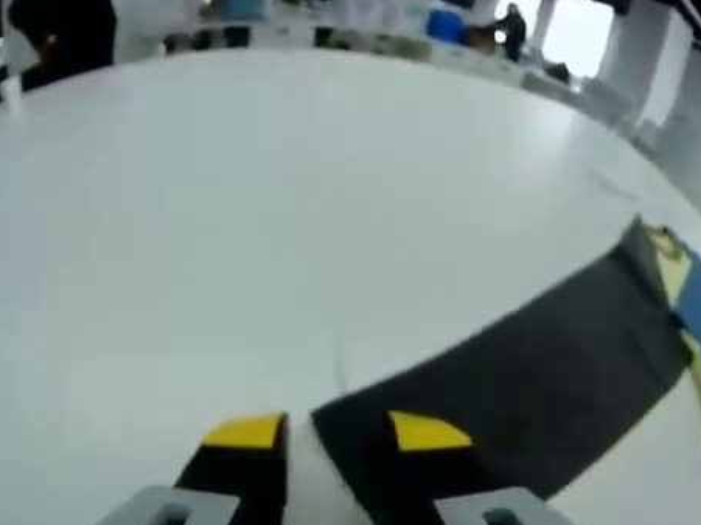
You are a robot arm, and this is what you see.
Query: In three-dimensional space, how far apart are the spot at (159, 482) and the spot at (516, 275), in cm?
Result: The straight-line distance between the spot at (159, 482) and the spot at (516, 275) is 22.5 centimetres.
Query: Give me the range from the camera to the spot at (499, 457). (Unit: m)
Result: The spot at (499, 457) appears at a camera distance of 0.111 metres.
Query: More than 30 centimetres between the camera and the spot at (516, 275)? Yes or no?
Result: no
